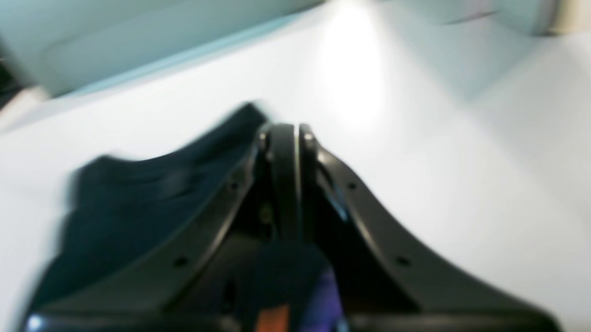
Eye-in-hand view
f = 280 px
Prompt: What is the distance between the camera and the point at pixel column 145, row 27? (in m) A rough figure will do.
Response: 0.64 meters

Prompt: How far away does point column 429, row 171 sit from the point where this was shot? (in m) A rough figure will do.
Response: 0.23 meters

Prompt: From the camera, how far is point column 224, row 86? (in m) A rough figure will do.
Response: 0.46 meters

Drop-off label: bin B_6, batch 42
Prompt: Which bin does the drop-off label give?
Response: The label gives bin B_6.

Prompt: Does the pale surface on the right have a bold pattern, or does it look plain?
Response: It looks plain, with no bold pattern visible.

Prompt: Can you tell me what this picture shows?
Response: A blurry close view shows a black gripper over dark, fabric-like material with a small orange patch, lying on a pale surface.

